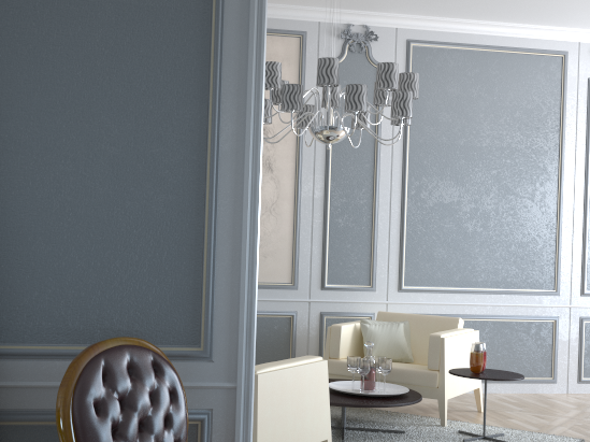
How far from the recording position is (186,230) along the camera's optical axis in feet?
9.64

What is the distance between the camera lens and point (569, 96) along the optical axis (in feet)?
24.5

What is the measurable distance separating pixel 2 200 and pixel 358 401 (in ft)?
9.65

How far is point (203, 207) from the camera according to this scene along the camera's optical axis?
117 inches

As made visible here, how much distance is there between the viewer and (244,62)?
2.99 metres

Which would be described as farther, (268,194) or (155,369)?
(268,194)

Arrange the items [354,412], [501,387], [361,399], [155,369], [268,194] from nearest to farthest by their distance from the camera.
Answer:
[155,369], [361,399], [354,412], [268,194], [501,387]

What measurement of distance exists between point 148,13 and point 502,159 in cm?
483

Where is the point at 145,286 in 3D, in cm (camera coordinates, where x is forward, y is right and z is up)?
(290, -46, -20)

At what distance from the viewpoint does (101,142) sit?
9.40ft

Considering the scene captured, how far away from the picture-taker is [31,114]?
281 centimetres

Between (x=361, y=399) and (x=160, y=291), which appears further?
(x=361, y=399)

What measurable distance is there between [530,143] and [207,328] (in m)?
4.95

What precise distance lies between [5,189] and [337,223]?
432 cm

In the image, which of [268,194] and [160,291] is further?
[268,194]

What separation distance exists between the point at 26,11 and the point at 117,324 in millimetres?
985

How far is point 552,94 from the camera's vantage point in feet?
24.4

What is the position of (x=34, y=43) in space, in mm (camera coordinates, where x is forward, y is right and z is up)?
(2808, -781, 534)

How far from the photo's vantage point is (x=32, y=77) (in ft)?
9.20

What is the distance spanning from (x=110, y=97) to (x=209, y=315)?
0.74 metres

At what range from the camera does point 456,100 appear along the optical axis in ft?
23.6

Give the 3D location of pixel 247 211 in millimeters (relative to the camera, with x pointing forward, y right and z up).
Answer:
(2986, -149, 30)

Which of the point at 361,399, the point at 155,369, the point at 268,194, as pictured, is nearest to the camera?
the point at 155,369
